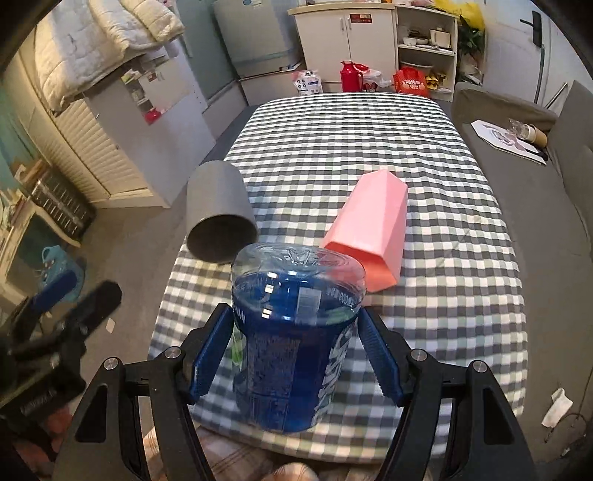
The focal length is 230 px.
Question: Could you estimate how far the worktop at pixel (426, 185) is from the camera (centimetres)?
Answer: 23.4 cm

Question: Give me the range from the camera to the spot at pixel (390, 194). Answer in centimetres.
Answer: 17.6 cm

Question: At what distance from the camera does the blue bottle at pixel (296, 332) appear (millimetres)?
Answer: 87 mm

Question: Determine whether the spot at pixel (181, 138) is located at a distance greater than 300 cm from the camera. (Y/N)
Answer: N

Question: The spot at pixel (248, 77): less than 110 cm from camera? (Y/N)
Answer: N

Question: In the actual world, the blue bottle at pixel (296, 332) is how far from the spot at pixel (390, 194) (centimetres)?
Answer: 14.3 cm

